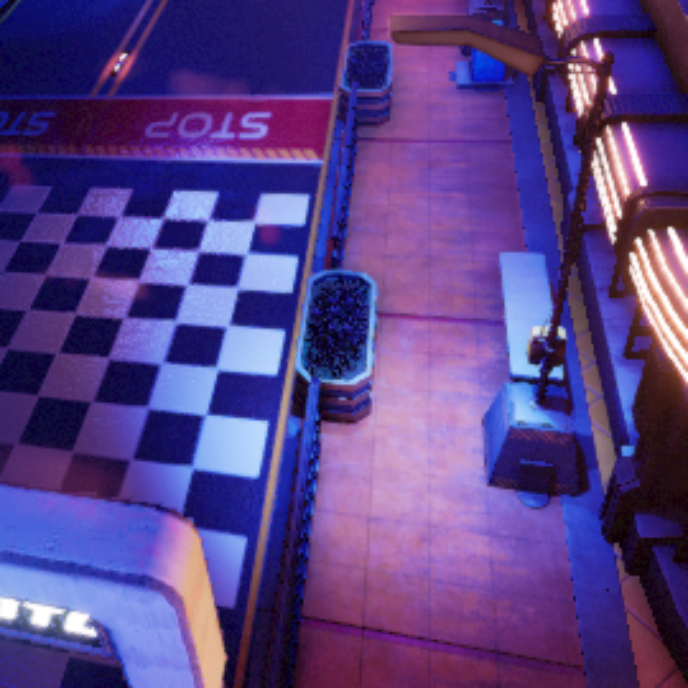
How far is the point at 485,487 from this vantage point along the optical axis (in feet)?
37.8

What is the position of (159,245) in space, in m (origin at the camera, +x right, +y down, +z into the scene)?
(-3.49, -1.85, 14.98)

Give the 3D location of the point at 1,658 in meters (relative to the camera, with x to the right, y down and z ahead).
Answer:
(-4.15, 3.74, 9.89)

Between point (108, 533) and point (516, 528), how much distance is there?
9.01m

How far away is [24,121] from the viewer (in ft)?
59.5

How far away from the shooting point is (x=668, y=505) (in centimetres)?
1046

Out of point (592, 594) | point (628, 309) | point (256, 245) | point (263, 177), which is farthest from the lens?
point (263, 177)

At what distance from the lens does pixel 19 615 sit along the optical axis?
9.88 feet

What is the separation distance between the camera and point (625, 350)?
12.0m

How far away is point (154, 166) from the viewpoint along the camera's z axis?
16.7m

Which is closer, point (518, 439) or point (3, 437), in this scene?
point (518, 439)

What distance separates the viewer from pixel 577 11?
10611mm

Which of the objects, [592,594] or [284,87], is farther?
[284,87]

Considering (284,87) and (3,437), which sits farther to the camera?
(284,87)

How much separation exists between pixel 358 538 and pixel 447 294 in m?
4.59

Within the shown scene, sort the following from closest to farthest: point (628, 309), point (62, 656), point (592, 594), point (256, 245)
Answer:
point (62, 656), point (592, 594), point (628, 309), point (256, 245)

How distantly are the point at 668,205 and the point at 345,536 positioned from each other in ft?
18.5

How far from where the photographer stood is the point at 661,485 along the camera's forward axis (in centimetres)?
1020

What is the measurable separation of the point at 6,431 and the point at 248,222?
6.00 meters

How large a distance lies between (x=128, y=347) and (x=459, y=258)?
18.9ft

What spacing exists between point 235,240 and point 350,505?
19.1 feet

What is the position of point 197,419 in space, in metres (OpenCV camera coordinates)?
(-2.24, 1.07, 12.32)

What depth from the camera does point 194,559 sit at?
2798 mm
